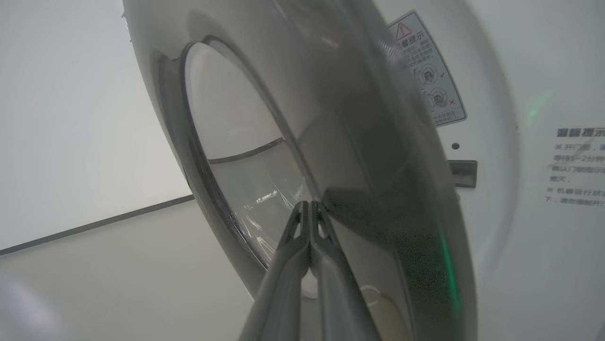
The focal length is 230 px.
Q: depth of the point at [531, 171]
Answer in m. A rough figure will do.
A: 0.15 m
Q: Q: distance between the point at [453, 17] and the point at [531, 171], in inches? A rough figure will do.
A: 4 in
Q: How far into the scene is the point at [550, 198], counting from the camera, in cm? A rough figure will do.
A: 14 cm
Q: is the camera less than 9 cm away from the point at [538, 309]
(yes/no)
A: no
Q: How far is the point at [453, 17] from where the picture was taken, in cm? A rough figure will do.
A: 14 cm
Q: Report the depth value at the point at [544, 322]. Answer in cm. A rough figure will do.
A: 17 cm
